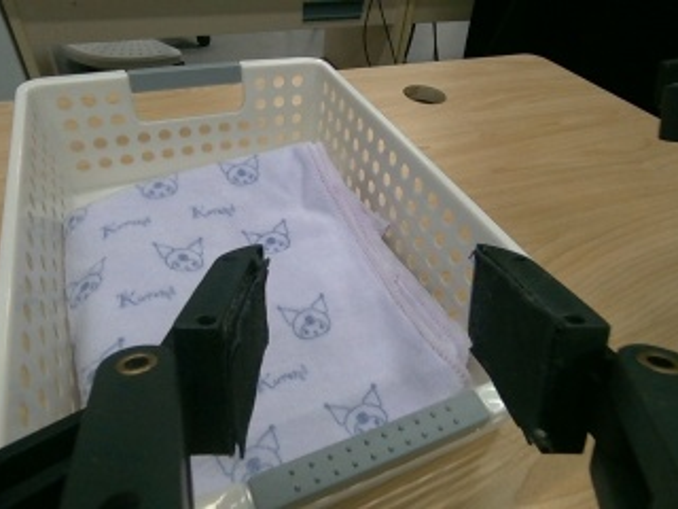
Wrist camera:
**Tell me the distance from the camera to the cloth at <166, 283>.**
Approx. 234 millimetres.

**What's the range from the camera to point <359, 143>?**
Approx. 319 millimetres.

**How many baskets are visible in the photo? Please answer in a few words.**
One basket.

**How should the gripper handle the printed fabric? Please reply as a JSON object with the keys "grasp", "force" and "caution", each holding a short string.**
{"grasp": "Pinch a folded edge of the fabric", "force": "Gentle but firm enough to prevent slipping", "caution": "Lift slowly and avoid catching the container's sides"}

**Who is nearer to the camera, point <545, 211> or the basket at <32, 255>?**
The basket at <32, 255>.

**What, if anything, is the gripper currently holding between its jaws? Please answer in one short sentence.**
The gripper is not holding anything between its jaws.

